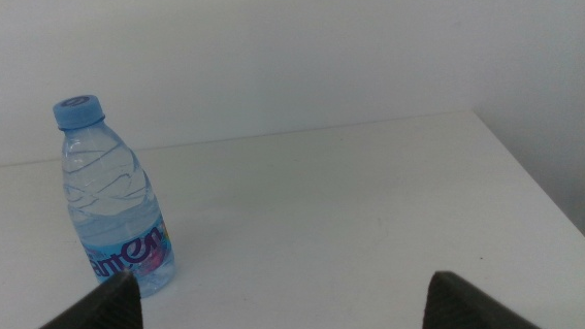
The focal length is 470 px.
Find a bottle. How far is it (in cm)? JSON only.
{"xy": [115, 198], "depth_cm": 34.0}
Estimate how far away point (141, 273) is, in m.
0.37
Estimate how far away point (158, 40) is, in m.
0.58
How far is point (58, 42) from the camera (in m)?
0.59
